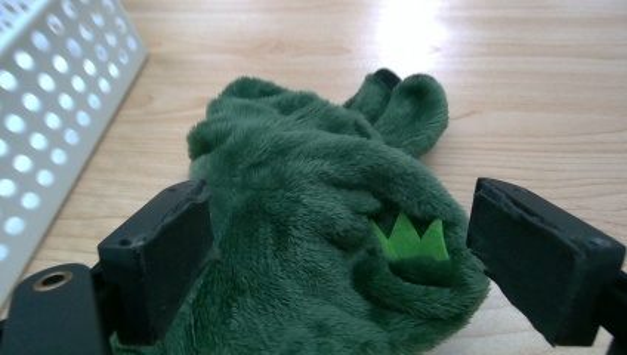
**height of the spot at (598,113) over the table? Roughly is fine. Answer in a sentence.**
Relative to the table, the height of the spot at (598,113) is 0 in.

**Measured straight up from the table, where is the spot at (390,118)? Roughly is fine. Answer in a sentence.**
Relative to the table, the height of the spot at (390,118) is 1 in.

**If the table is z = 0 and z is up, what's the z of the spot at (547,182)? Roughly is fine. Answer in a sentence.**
The spot at (547,182) is 0 in above the table.

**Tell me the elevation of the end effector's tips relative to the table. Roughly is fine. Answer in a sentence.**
To bring its tips level with the table, the hand must descend 3 in.

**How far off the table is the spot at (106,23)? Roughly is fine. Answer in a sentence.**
Relative to the table, the height of the spot at (106,23) is 2 in.

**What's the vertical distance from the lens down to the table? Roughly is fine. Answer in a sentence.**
The lens's height over the table is 7 in.

